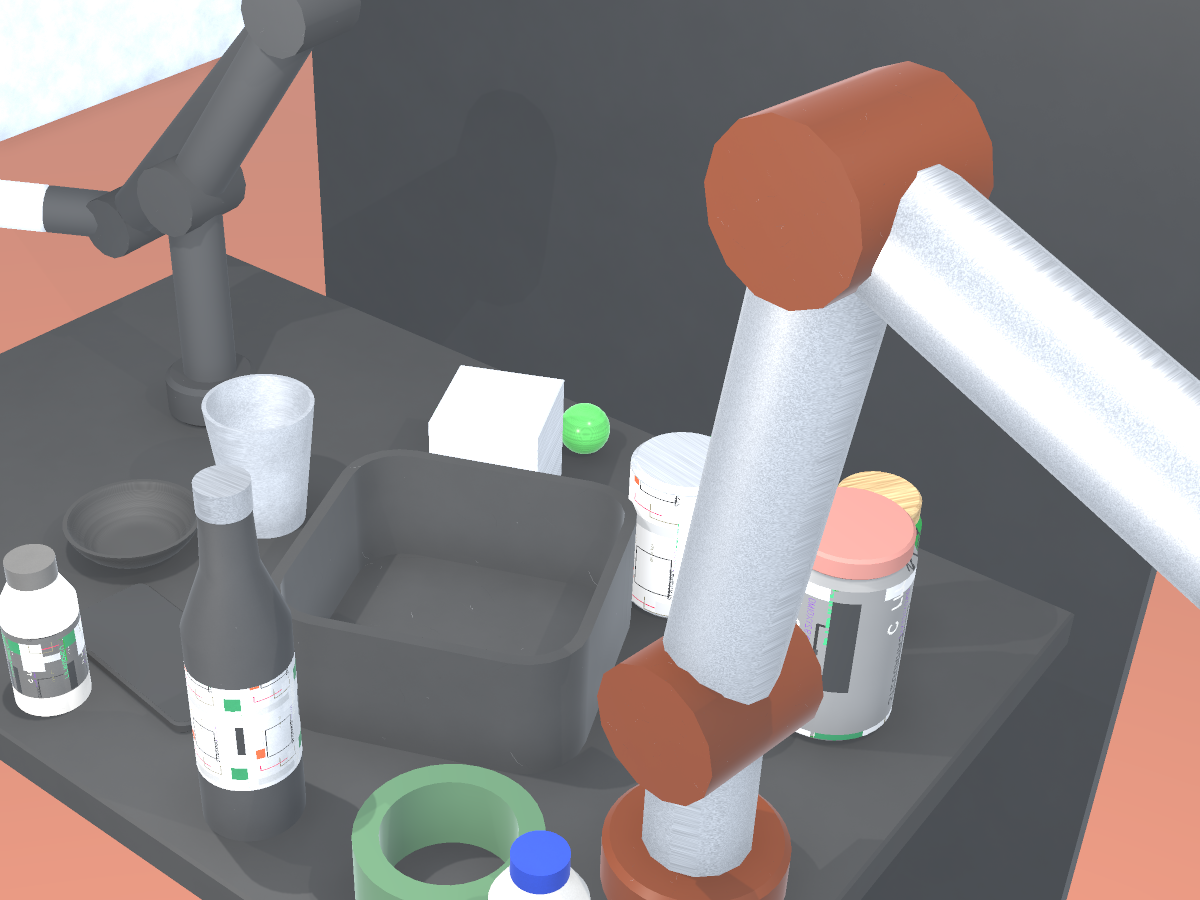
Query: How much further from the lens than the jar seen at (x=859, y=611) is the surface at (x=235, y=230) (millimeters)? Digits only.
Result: 2061
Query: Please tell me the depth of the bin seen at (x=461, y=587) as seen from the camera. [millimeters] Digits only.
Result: 1173
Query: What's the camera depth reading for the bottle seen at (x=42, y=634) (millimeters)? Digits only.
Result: 1020
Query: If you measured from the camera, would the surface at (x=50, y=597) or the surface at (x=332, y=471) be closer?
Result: surface at (x=50, y=597)
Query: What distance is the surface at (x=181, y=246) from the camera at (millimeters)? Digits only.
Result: 1261
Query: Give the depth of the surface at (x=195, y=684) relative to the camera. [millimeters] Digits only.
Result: 918
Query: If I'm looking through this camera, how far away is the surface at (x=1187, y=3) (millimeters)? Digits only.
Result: 1096
